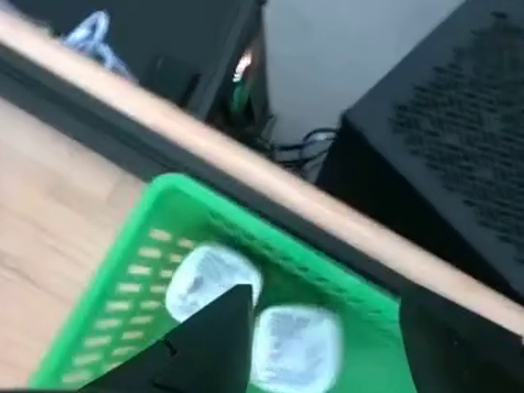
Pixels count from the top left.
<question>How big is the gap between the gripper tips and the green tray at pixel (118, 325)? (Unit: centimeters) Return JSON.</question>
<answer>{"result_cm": 8.2}</answer>
